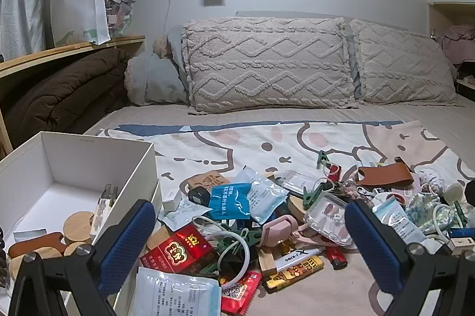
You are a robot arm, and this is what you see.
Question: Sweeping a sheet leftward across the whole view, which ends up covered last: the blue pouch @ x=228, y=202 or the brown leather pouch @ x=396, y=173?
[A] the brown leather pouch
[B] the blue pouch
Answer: [B] the blue pouch

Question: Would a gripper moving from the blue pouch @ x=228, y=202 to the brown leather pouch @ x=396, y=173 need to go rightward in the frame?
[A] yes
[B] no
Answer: [A] yes

